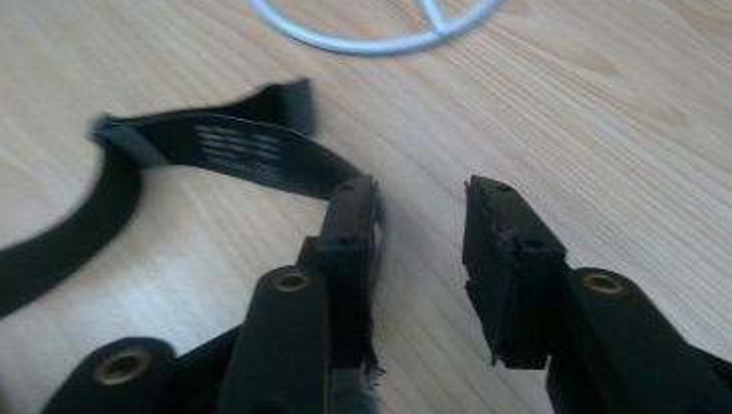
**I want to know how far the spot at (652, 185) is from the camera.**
16.9 cm

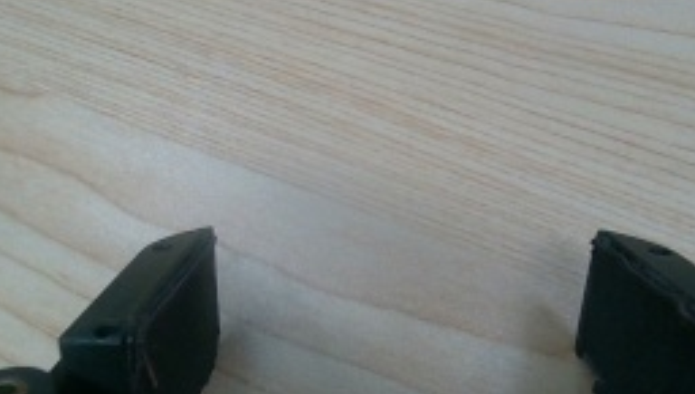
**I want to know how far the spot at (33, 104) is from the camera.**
13.7 cm

